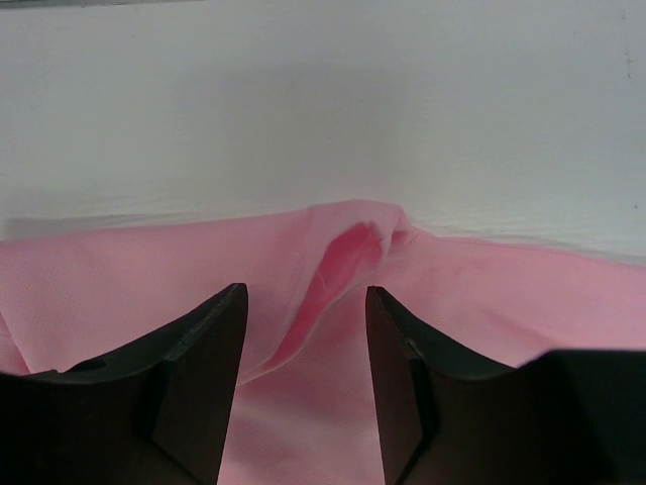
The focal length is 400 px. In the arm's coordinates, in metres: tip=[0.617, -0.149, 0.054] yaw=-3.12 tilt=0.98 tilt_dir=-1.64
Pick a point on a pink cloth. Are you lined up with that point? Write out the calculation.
Pink cloth: pixel (82, 293)
Going straight down, the gripper lands at: (300, 293)
Error right in the picture ≈ -0.091 m
Error up in the picture ≈ -0.001 m
Picture right, in the arm's axes = (cos(yaw), sin(yaw)) = (cos(-3.12), sin(-3.12)) = (-1.000, -0.022)
Picture up, in the arm's axes = (-sin(yaw), cos(yaw)) = (0.022, -1.000)
Move = error right × picture right + error up × picture up = -0.091 × (-1.000, -0.022) + (-0.001) × (0.022, -1.000) = (0.091, 0.003) m
Target = tip + move = (0.617, -0.149) + (0.091, 0.003) = (0.708, -0.146) m
Length of the move = √(0.091² + 0.003²) = 0.091 m
Lined up (within 0.02 m)? 0.091 ≥ 0.02, so no
